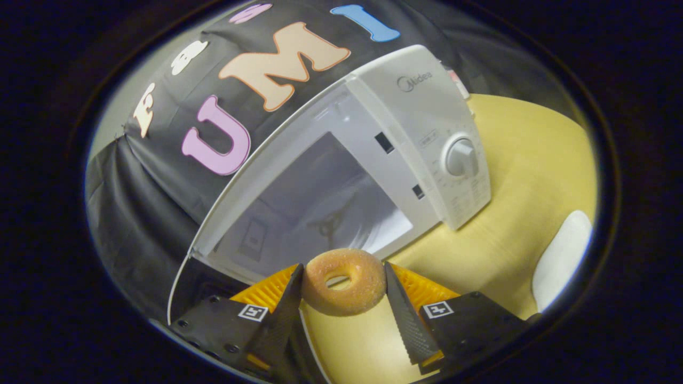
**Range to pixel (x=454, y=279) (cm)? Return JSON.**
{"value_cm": 15.7}

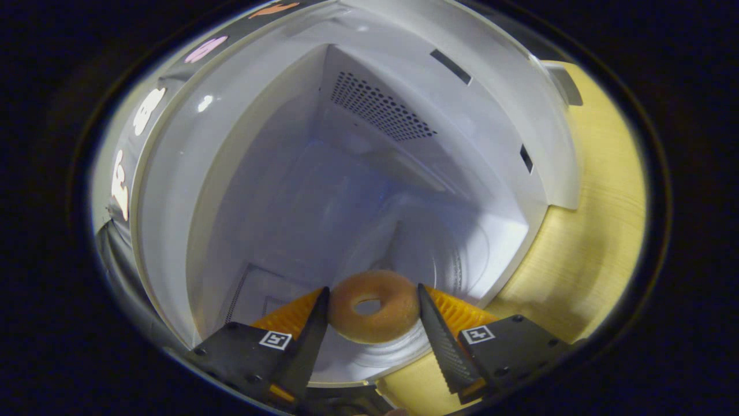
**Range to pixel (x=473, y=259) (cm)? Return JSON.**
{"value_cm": 13.1}

